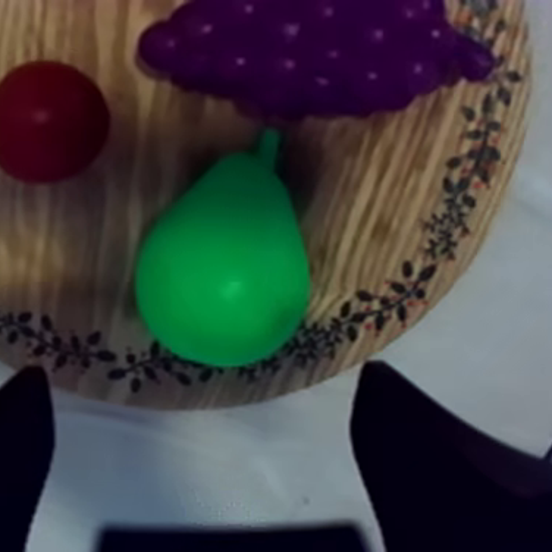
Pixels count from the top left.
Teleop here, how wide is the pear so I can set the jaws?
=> 0.068 meters
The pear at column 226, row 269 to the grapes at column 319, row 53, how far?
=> 0.087 meters
